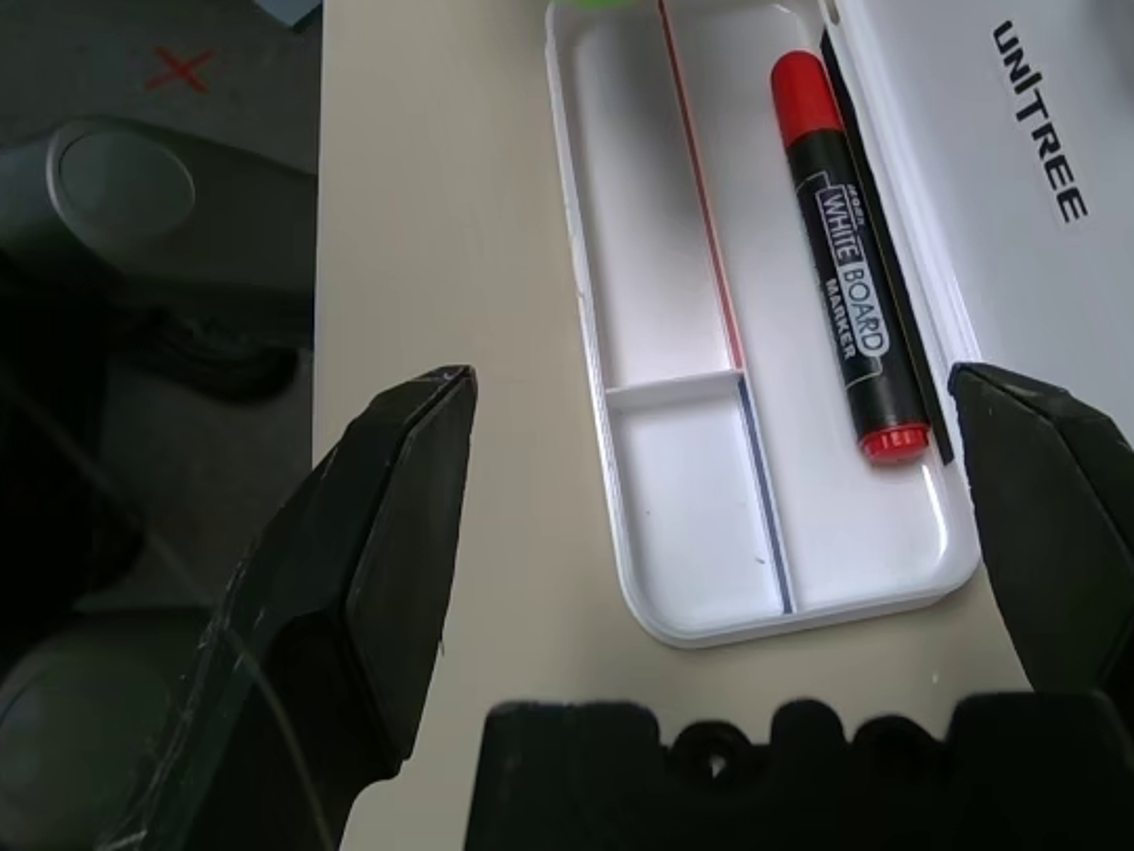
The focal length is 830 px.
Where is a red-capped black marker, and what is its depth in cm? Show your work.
Pixel: (875, 367)
Opposite edges: (815, 266), (876, 249)
Span in pixels = √((876 - 815)² + (266 - 249)²) = 63 px
Actual span ≈ 1.6 cm
Distance from the camera = focal length × actual span / span in pixels = 830 × 1.6 / 63 = 21.1 cm
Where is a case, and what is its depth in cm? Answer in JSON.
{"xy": [1103, 233], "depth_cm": 17.0}
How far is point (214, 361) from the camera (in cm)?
94.7
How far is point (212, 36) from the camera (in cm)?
117.3
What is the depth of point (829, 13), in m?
0.252
